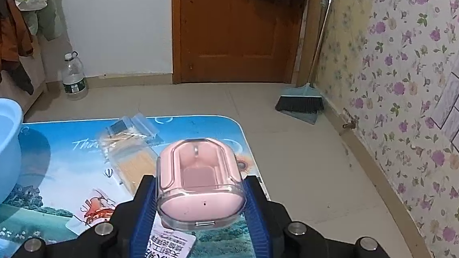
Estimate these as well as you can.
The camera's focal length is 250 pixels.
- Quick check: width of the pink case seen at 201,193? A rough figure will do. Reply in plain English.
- To grasp the pink case seen at 201,193, the gripper must open about 4 centimeters.
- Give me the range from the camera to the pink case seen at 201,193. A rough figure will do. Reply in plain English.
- Measured from the camera, the pink case seen at 201,193 is 10 centimeters away.
